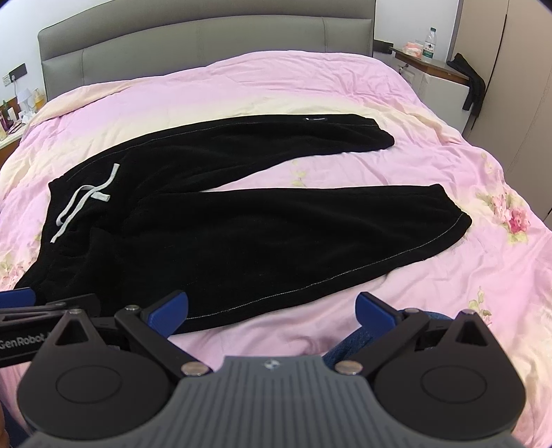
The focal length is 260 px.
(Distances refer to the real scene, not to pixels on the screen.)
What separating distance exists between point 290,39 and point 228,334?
4.357 ft

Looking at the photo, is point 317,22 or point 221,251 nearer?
point 221,251

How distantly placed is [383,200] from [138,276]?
45.0cm

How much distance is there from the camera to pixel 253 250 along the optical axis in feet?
1.25

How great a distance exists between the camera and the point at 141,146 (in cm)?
57.2

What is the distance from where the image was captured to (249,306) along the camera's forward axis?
1.066 ft

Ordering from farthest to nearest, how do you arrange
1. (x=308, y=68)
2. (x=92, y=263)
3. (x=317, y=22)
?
(x=317, y=22)
(x=308, y=68)
(x=92, y=263)

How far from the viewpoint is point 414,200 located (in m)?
0.49

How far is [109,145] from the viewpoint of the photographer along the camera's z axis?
23.92 inches

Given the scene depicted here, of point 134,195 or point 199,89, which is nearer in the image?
point 134,195

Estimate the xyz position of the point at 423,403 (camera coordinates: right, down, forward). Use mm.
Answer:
(32, 39, 40)

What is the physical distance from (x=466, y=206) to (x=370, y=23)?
49.28 inches

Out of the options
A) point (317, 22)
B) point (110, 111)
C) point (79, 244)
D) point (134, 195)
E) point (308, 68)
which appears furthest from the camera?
point (317, 22)

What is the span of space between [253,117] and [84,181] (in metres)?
0.46

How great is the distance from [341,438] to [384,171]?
0.61m

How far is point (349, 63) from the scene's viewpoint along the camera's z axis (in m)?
0.94

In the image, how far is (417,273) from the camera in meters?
0.37

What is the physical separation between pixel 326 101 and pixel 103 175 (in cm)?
70.4

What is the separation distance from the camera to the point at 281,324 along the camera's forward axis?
322 millimetres

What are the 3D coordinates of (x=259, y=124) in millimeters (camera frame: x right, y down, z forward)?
(-43, -258, 644)

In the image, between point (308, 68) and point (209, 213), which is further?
point (308, 68)

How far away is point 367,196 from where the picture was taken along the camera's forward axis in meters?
0.48

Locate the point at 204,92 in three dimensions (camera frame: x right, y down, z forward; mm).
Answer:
(-244, -459, 808)
